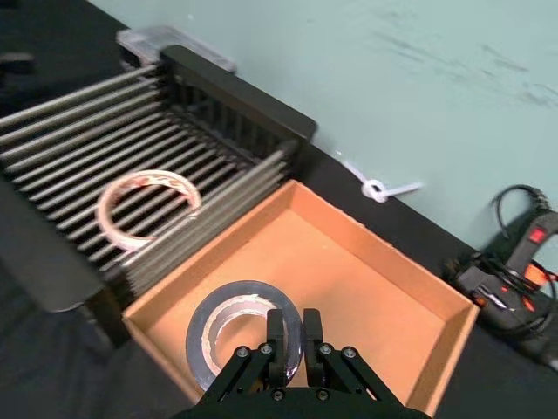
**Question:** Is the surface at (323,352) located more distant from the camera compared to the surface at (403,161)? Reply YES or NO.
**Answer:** NO

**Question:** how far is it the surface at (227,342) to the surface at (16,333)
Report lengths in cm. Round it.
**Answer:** 16 cm

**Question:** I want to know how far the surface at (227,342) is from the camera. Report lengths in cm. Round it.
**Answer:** 27 cm

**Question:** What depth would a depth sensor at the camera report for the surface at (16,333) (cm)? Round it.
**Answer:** 26 cm

